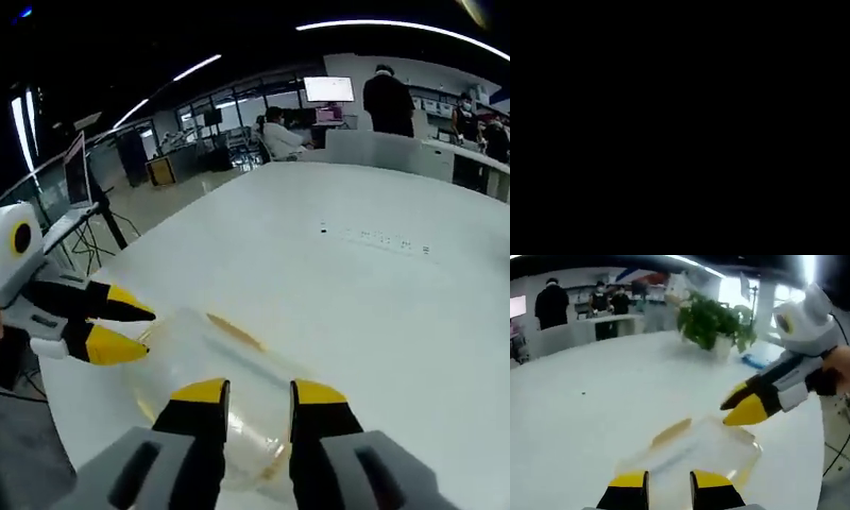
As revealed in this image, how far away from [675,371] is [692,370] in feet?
0.20

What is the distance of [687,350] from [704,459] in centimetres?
64.4

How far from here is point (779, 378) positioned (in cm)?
17.1

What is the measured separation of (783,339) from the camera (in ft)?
0.54

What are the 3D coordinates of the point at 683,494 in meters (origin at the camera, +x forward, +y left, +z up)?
(0.180, -0.007, -0.155)

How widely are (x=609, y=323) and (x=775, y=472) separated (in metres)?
4.03

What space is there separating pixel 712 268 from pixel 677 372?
535.8 cm

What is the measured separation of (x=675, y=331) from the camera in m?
1.33

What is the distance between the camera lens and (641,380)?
0.46 meters

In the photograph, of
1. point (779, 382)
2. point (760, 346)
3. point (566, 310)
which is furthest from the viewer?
point (566, 310)

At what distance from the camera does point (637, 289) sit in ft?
12.59

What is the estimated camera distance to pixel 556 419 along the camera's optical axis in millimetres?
272

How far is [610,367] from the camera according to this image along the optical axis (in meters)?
0.54

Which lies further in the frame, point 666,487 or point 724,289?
point 724,289

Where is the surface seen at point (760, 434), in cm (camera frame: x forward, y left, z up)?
(30.3, -17.8, -10.9)

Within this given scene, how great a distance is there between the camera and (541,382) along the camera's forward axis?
40.8 centimetres

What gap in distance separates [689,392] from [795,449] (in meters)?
0.31

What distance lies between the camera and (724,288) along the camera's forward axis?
4484 millimetres

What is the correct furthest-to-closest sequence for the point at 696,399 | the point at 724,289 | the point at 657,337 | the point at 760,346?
the point at 724,289
the point at 760,346
the point at 657,337
the point at 696,399

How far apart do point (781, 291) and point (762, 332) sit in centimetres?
148.4

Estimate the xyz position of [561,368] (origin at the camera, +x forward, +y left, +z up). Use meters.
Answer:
(0.518, 0.484, 0.073)

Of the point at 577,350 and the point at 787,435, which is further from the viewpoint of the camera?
the point at 577,350

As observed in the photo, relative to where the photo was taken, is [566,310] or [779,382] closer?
[779,382]
